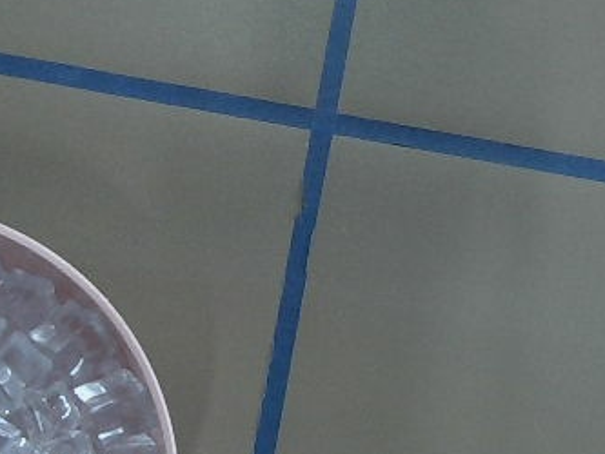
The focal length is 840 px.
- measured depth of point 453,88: 40.3 cm
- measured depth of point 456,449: 38.4 cm
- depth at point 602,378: 39.2 cm
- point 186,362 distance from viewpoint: 38.1 cm
